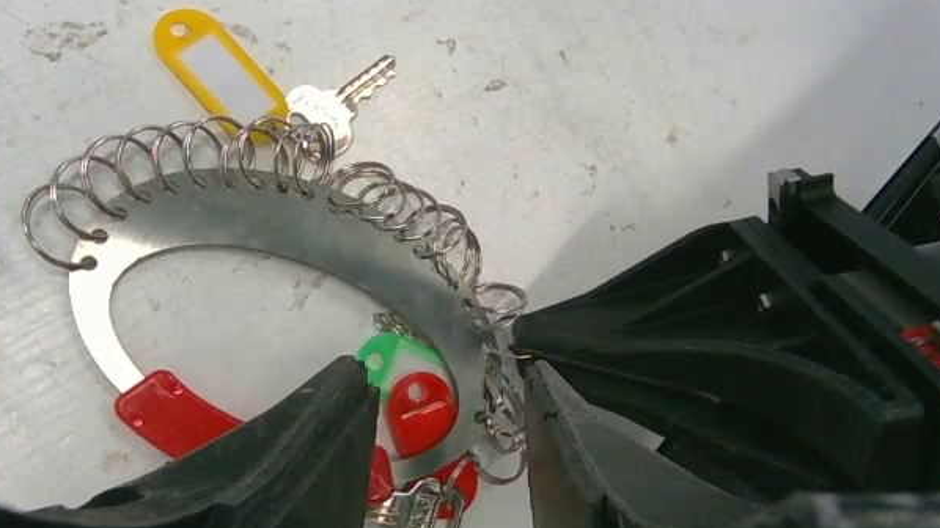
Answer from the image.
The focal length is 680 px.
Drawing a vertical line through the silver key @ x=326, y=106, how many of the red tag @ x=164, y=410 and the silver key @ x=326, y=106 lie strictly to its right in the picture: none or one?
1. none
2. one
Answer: 1
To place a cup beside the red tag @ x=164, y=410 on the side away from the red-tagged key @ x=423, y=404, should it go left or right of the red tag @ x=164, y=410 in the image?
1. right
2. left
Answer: 2
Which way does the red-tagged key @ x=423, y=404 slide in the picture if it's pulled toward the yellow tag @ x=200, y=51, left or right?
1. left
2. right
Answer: 1
